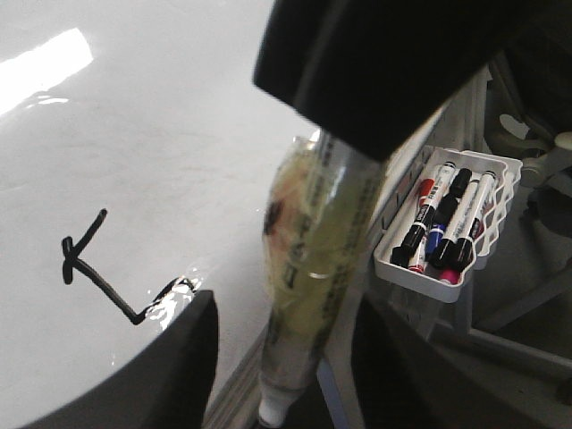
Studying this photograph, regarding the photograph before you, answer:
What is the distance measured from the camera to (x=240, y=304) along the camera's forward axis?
224mm

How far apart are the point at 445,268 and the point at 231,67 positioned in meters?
0.280

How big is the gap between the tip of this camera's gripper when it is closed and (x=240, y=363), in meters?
0.111

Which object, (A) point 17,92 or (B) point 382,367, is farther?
(A) point 17,92

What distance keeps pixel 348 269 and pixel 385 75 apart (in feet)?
0.152

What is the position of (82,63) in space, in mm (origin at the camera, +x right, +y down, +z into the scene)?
(-104, -68, 227)

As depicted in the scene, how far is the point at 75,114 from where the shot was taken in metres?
0.216

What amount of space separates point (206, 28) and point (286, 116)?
2.88 inches

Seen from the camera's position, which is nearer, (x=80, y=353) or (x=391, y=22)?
(x=391, y=22)

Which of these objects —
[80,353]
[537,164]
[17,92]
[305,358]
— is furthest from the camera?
[537,164]

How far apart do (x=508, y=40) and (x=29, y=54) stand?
218mm

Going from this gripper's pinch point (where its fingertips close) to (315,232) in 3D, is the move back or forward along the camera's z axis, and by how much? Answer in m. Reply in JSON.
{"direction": "back", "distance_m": 0.020}

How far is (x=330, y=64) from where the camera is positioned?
0.244 ft

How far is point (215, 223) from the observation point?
23.3 centimetres

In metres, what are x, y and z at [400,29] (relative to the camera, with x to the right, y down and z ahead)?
(0.018, -0.026, 0.070)

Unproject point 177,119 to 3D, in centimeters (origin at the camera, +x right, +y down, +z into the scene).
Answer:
(-6.0, -4.3, 24.3)

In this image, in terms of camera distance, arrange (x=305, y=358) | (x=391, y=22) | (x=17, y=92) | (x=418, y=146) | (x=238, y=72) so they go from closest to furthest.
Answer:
(x=391, y=22) < (x=305, y=358) < (x=17, y=92) < (x=238, y=72) < (x=418, y=146)

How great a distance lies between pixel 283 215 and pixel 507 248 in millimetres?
1358

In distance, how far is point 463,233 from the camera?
0.438 meters

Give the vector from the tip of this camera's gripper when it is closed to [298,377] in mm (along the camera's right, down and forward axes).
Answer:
(3, 15, 0)

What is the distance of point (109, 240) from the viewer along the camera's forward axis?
0.668 feet

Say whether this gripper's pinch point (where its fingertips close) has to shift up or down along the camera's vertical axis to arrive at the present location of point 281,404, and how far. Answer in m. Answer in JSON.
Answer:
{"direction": "down", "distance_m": 0.024}

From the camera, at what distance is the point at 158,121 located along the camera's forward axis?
0.237 metres

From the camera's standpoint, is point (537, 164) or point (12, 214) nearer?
point (12, 214)

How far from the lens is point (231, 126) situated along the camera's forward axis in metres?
0.259

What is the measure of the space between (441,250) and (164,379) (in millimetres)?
395

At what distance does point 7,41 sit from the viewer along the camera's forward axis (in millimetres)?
212
